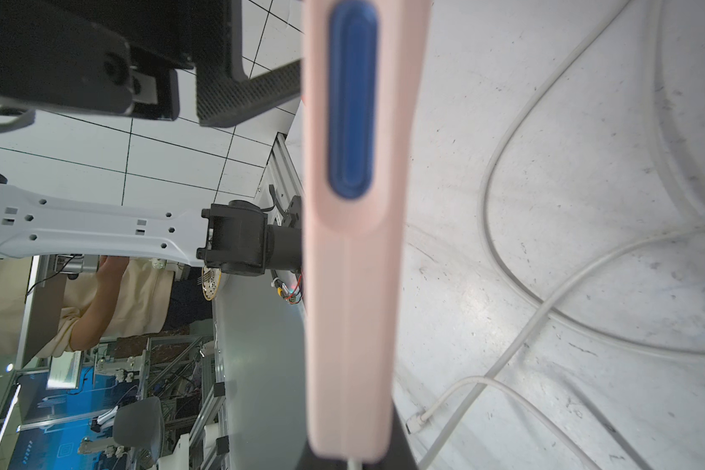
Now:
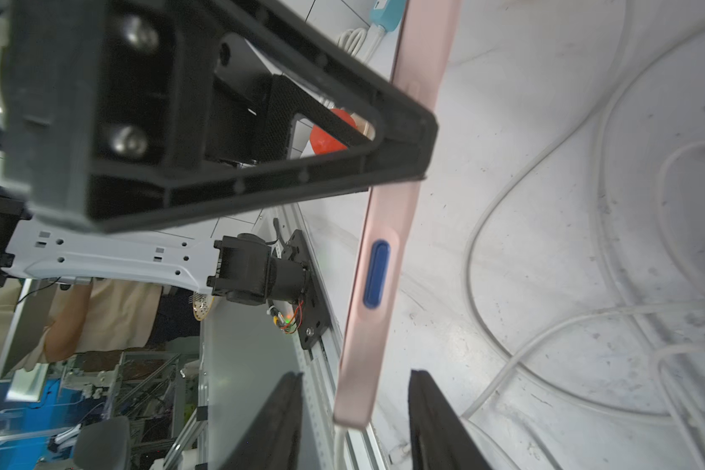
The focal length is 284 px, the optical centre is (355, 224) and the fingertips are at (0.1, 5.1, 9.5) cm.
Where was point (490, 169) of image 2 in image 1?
[507, 87]
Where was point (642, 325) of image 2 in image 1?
out of view
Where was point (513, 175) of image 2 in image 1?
[537, 88]
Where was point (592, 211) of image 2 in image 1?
[646, 110]
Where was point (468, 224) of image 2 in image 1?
[483, 156]
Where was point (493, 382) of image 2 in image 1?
[521, 334]
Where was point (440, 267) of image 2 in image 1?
[452, 211]
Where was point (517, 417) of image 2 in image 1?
[553, 371]
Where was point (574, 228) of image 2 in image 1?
[622, 136]
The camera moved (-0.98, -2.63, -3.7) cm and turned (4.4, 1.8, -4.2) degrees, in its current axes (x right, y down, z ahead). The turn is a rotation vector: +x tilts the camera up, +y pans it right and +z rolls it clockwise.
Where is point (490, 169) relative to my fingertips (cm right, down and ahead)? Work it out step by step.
Same point in image 1: (507, 87)
Lens distortion: small, but non-square pixels can throw off triangulation
Estimated depth ≈ 27.5 cm
Right of the camera ≈ 13.1 cm
Down from the camera ≈ -5.0 cm
Offset = (right, down, depth) − fingertips = (13.1, -5.0, 27.5) − (0.1, 5.1, 9.5) = (13.0, -10.1, 18.0) cm
If I closed now, would that point be between the fingertips? no
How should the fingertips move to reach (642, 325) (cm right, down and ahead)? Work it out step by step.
Same point in image 1: out of view, so can't triangulate
Estimated depth ≈ 17.2 cm
Right of the camera ≈ 17.5 cm
Down from the camera ≈ 5.7 cm
Offset = (right, down, depth) − fingertips = (17.5, 5.7, 17.2) − (0.1, 5.1, 9.5) = (17.4, 0.6, 7.7) cm
If I closed now, would that point be between the fingertips? no
